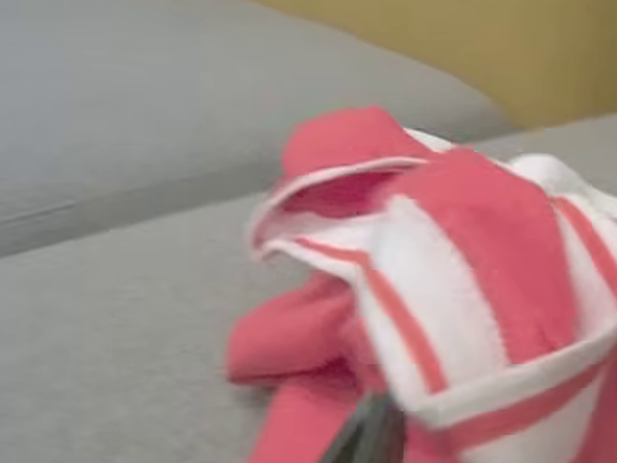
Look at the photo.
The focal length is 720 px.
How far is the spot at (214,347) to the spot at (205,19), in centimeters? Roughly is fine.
73 cm
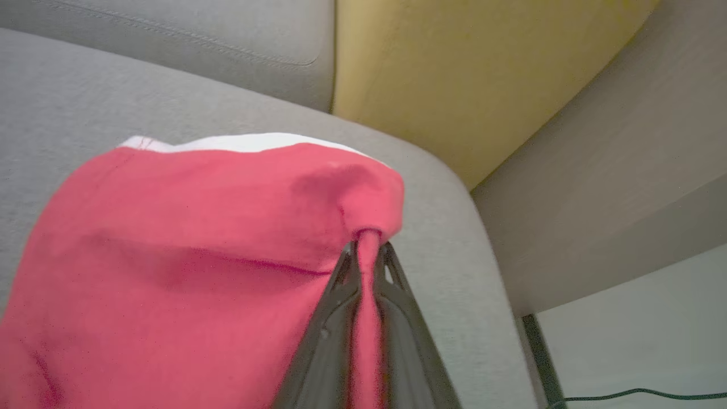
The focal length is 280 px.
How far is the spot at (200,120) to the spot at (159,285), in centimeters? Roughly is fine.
16 cm
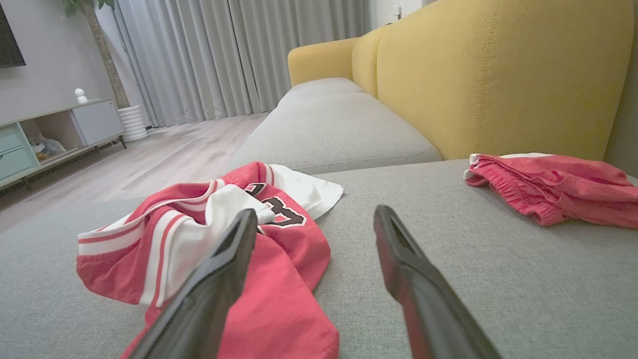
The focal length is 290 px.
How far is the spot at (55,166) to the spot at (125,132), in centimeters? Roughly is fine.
73 cm
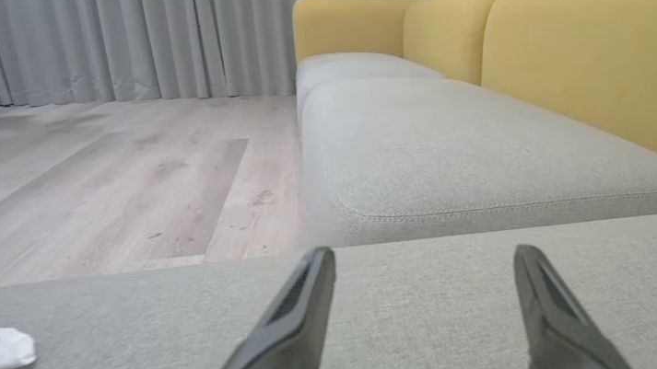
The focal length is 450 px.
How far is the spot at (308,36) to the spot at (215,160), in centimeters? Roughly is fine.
112 cm
